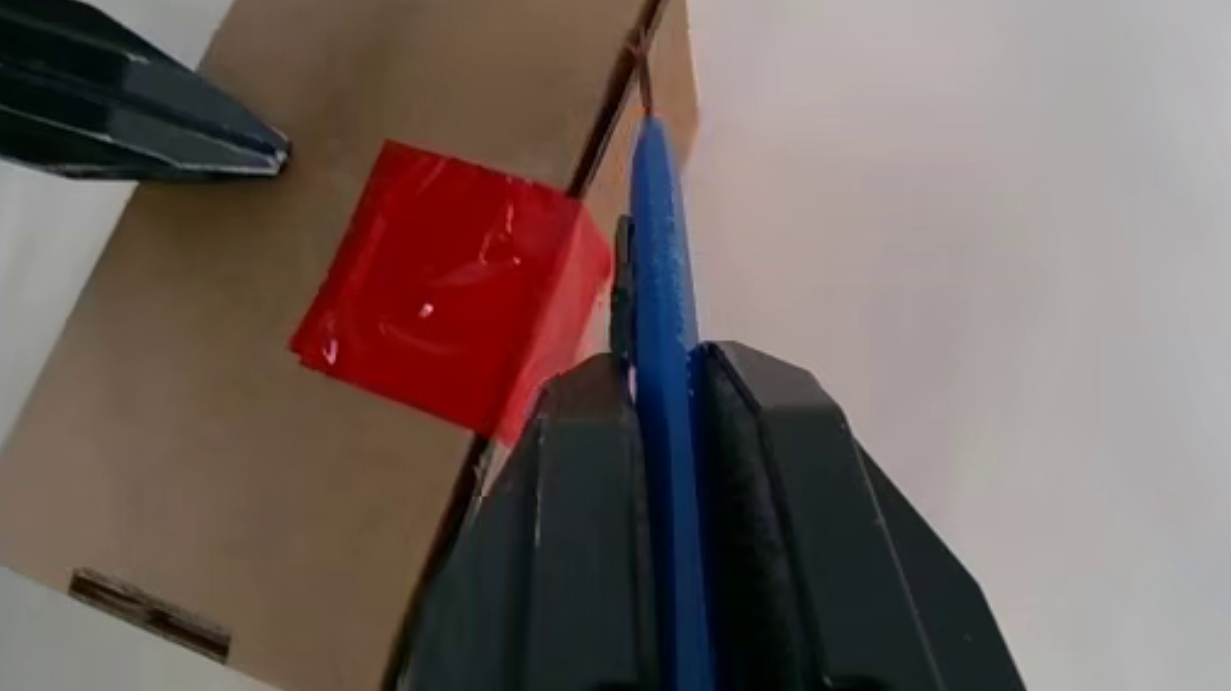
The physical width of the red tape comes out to 45 mm.
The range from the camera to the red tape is 159 mm.
